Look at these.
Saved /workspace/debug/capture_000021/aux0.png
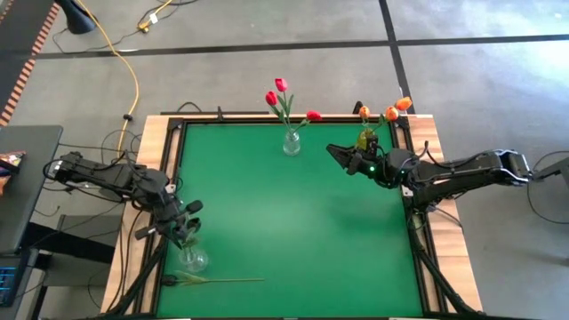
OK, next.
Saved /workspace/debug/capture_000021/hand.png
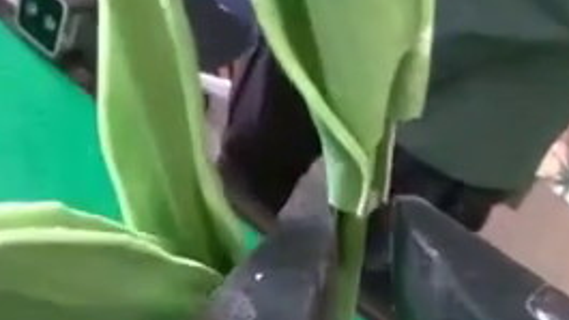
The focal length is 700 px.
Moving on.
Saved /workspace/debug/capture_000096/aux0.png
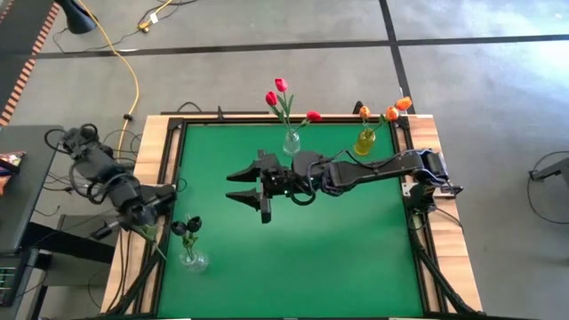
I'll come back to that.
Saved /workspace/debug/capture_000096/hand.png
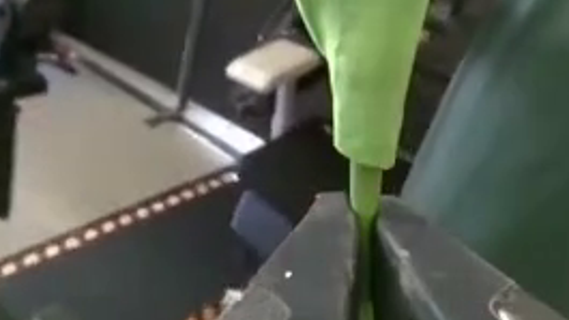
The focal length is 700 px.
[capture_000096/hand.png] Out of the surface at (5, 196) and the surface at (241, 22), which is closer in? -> surface at (5, 196)
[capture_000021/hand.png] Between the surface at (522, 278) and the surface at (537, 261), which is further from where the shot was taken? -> surface at (537, 261)
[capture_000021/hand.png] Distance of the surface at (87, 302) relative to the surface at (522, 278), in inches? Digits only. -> 1.9
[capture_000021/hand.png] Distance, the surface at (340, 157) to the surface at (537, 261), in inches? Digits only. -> 64.3
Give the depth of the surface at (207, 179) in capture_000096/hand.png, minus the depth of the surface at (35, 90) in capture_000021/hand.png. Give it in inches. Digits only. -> 83.2
